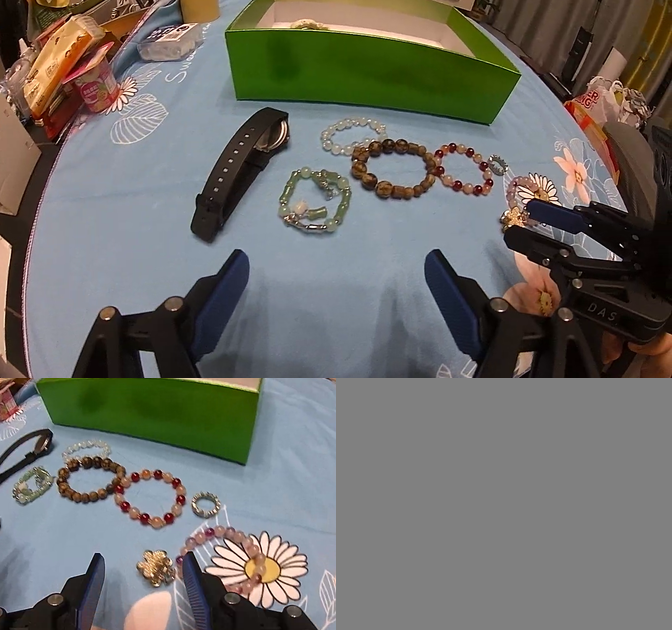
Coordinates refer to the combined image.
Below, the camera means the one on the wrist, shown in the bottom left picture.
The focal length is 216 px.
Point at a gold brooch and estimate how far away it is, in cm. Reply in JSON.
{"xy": [157, 568], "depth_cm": 12.7}
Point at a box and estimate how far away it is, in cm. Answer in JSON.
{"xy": [149, 415], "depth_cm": 19.8}
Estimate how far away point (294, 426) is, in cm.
21.6
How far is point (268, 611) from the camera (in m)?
0.072
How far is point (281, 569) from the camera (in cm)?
12.2
